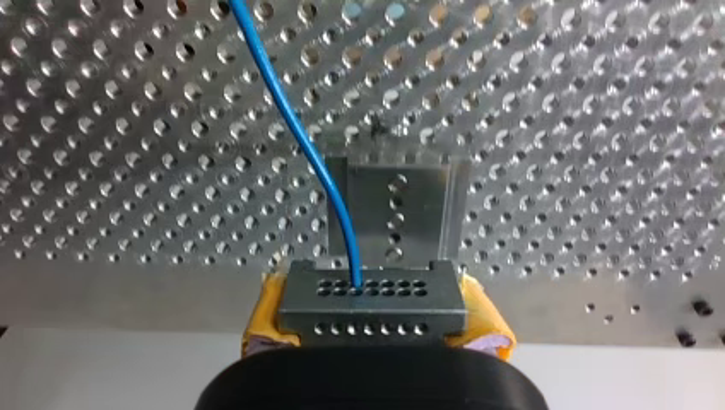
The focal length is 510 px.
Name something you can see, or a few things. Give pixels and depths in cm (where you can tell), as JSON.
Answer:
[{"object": "dark grey connector", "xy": [368, 299], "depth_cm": 11.1}, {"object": "small metal fixture bracket", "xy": [397, 205]}, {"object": "blue cable", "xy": [294, 128]}]

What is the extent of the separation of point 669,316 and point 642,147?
138mm

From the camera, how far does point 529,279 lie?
1.081 feet

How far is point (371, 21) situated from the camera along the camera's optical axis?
0.239 metres

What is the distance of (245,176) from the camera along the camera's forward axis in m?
0.290

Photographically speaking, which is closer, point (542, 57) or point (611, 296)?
point (542, 57)

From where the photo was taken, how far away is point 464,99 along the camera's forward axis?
0.261 m

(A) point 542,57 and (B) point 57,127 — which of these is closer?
(A) point 542,57

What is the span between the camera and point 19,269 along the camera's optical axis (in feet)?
1.103

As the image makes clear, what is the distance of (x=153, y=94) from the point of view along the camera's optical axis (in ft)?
0.866

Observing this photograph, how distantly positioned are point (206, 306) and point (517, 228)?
0.212 meters

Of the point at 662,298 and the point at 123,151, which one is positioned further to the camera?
the point at 662,298

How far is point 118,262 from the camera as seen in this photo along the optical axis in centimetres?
33.0

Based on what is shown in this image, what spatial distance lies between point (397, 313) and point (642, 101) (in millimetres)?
214

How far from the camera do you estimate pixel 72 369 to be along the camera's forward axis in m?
0.426

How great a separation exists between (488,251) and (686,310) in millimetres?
144

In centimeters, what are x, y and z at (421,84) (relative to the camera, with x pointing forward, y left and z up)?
(25.6, -2.8, 6.7)

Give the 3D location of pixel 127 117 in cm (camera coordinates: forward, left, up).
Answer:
(27.1, 12.4, 5.4)
